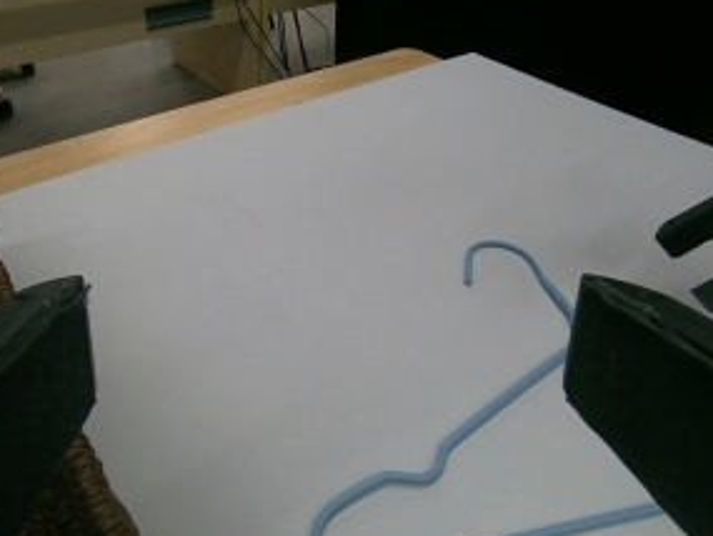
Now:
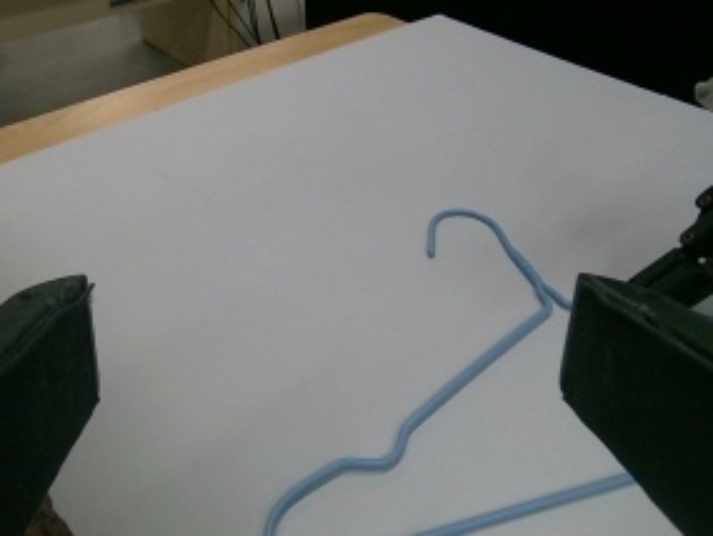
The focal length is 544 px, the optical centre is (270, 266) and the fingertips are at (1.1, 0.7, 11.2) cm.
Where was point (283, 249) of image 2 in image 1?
[324, 270]
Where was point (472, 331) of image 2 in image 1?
[509, 357]
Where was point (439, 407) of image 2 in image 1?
[477, 427]
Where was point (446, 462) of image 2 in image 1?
[485, 480]
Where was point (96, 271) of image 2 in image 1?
[145, 280]
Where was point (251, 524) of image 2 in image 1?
[298, 529]
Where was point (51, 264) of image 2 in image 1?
[106, 272]
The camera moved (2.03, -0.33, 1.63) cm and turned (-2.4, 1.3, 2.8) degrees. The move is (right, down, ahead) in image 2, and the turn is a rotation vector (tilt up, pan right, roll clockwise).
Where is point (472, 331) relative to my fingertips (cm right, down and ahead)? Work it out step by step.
Match in image 1: (509, 357)
Lens distortion: small
Without the rotation = (509, 357) rotated by (2.4, -1.3, -2.8) degrees = (497, 322)
Shift in x = 497 - 472 = 25 px
Pixels from centre = 497 - 270 = 227 px
Depth = (focal length · move right - pixels from centre · move ahead) / shift = (544 · 2.03 - 227 · 1.63) / 25 = (1104.32 - 370.01) / 25 = 734.31 / 25 = 29.4 cm
Right of the camera = (x - centre x) · depth / focal length = (472 - 270) · 29.4 / 544 = 10.9 cm
Down from the camera = (y - centre y) · depth / focal length = (331 - 266) · 29.4 / 544 = 3.5 cm
Offset = (right, down, depth) - fingertips = (10.9, 3.5, 29.4) - (1.1, 0.7, 11.2) = (9.8, 2.8, 18.2) cm
Between the fingers? no
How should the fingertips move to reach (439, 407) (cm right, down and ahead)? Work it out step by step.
Match in image 1: (477, 427)
Lens distortion: small
Without the rotation = (477, 427) rotated by (2.4, -1.3, -2.8) degrees = (468, 392)
Shift in x = 468 - 439 = 29 px
Pixels from centre = 468 - 270 = 198 px
Depth = (focal length · move right - pixels from centre · move ahead) / shift = (544 · 2.03 - 198 · 1.63) / 29 = (1104.32 - 322.74) / 29 = 781.58 / 29 = 27.0 cm
Right of the camera = (x - centre x) · depth / focal length = (439 - 270) · 27.0 / 544 = 8.4 cm
Down from the camera = (y - centre y) · depth / focal length = (407 - 266) · 27.0 / 544 = 7.0 cm
Offset = (right, down, depth) - fingertips = (8.4, 7.0, 27.0) - (1.1, 0.7, 11.2) = (7.3, 6.3, 15.8) cm
Between the fingers? no
